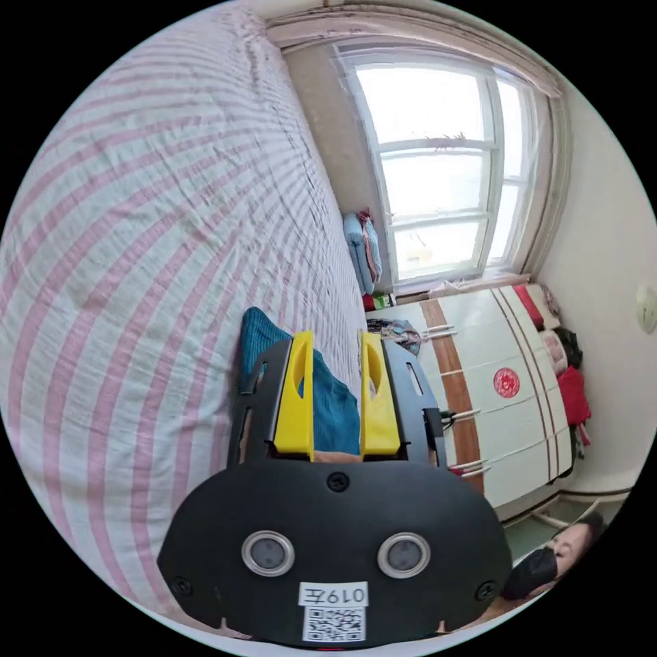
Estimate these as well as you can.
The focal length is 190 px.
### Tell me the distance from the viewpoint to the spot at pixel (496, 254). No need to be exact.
268 centimetres

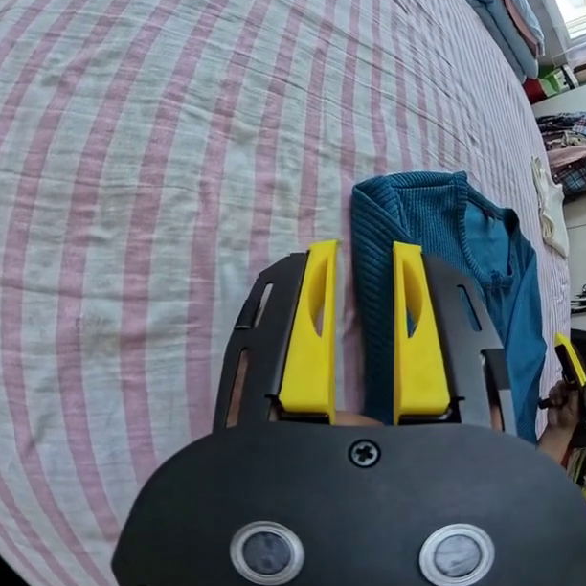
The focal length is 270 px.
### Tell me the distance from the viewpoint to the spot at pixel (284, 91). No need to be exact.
22 centimetres

